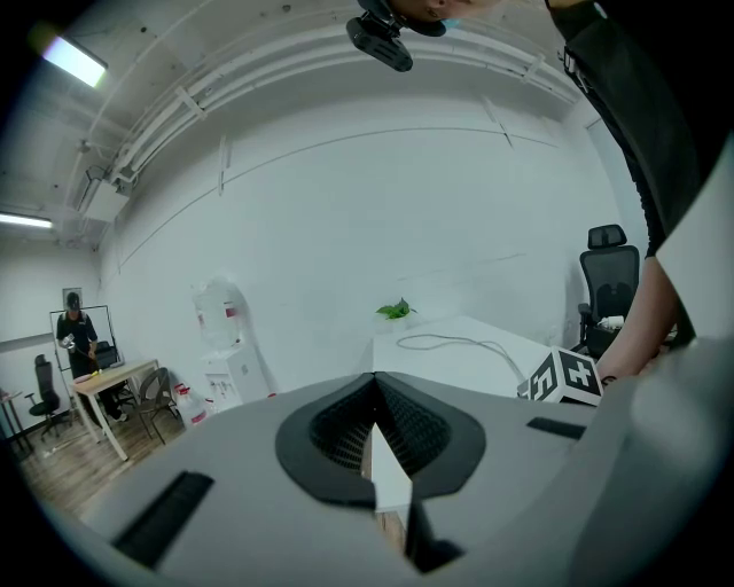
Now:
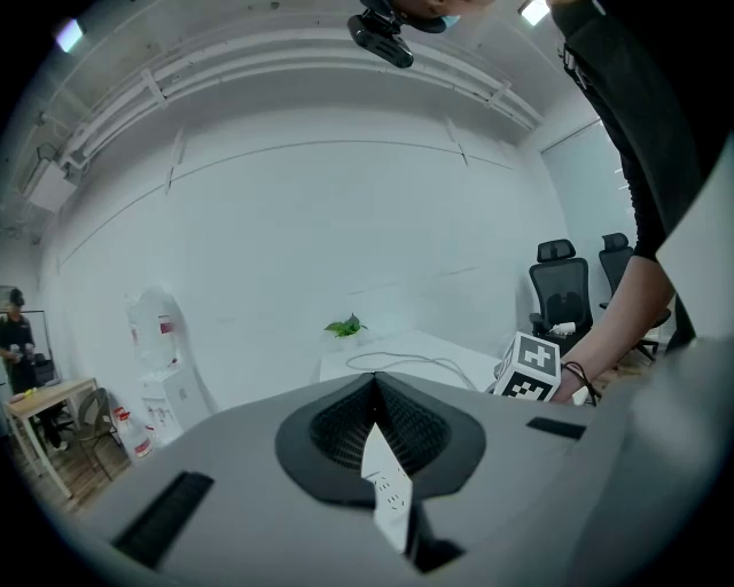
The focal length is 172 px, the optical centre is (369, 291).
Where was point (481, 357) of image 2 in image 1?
[527, 342]
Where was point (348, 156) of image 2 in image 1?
[389, 146]
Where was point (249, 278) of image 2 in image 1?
[306, 266]
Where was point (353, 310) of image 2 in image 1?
[403, 294]
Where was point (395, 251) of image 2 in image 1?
[442, 237]
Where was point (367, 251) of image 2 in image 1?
[415, 238]
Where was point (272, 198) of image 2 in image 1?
[322, 193]
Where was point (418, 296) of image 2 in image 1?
[465, 282]
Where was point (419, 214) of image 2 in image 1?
[464, 200]
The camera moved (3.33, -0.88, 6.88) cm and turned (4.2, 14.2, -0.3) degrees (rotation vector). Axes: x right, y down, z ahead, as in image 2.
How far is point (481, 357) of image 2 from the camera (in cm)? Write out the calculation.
Match in image 1: (527, 342)
Lens distortion: too large to triangulate
Depth ~ 54.9 cm
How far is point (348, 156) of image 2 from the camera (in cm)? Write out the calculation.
Match in image 1: (389, 146)
Lens distortion: too large to triangulate
Depth ~ 103.3 cm
